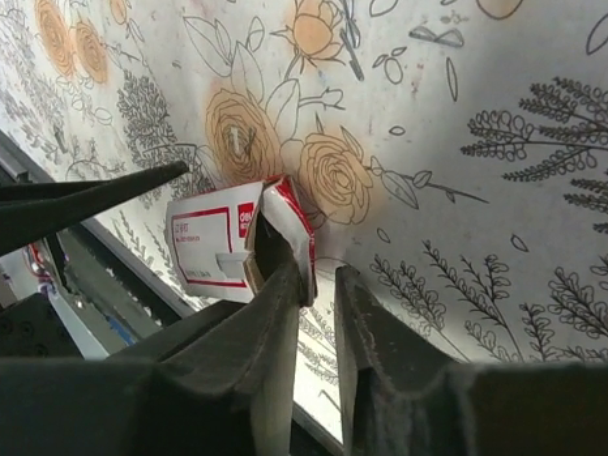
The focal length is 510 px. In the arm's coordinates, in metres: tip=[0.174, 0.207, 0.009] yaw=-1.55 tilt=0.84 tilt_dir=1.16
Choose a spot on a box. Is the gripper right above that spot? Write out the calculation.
Box: pixel (228, 235)
Spot straight below the gripper: (324, 271)
Offset right in the image ≈ -0.032 m
Offset up in the image ≈ 0.003 m
Image right, in the arm's axes = (cos(yaw), sin(yaw)) = (cos(-1.55), sin(-1.55)) = (0.021, -1.000)
Image up, in the arm's axes = (-sin(yaw), cos(yaw)) = (1.000, 0.021)
Move = offset right · image right + offset up · image up = -0.032 · (0.021, -1.000) + 0.003 · (1.000, 0.021) = (0.002, 0.032) m
Goal = tip + move = (0.174, 0.207) + (0.002, 0.032) = (0.176, 0.239) m
Length of the move = √(0.002² + 0.032²) = 0.032 m
Lined up (within 0.02 m)? 0.032 ≥ 0.02, so no
